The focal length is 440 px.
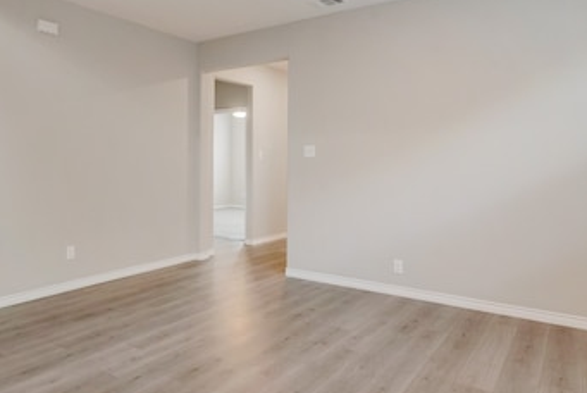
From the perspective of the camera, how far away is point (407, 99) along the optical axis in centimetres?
391

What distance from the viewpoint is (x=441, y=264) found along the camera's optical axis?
3.87 m

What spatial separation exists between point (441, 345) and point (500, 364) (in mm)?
344

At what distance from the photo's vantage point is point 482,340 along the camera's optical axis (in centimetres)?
314

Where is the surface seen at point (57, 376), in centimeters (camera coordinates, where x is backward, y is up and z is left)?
(-233, -97, 130)

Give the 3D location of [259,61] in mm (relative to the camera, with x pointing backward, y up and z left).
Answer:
(-4648, 1478, 400)

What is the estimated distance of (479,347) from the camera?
302cm

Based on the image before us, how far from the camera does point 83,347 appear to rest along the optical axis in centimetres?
271

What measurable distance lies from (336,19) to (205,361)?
10.6 ft

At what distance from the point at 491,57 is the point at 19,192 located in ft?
13.0

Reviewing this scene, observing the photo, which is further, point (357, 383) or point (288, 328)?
point (288, 328)

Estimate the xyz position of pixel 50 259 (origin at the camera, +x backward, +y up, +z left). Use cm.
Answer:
(-367, -54, 214)

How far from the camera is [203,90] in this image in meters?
5.14

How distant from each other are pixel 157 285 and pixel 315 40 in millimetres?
2828

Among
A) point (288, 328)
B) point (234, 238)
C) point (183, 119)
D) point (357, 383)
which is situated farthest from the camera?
point (234, 238)

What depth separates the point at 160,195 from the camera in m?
4.71

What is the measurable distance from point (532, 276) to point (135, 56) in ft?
13.2

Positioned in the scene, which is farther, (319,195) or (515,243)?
(319,195)

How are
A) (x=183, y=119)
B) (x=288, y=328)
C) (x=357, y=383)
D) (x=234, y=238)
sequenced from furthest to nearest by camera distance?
(x=234, y=238) → (x=183, y=119) → (x=288, y=328) → (x=357, y=383)

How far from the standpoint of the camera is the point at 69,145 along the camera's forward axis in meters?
3.75

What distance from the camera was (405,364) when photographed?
273 centimetres

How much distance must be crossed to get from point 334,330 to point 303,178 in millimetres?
1711

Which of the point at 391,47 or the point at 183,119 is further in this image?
the point at 183,119
